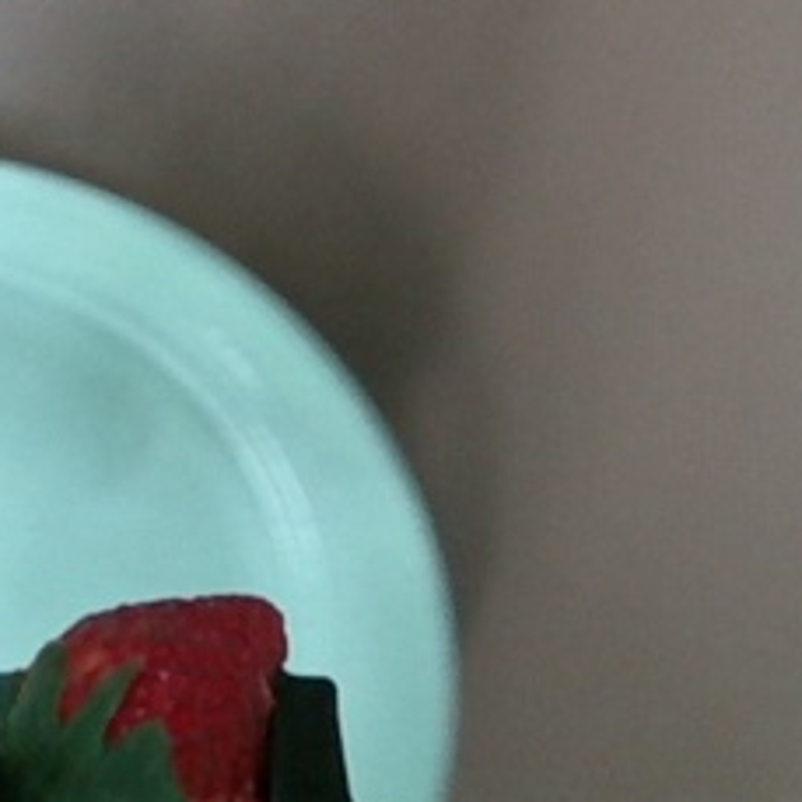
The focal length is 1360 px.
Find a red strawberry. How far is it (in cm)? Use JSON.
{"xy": [183, 691], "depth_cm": 13.9}
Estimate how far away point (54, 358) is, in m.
0.23
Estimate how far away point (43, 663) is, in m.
0.15
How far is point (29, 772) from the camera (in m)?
0.14
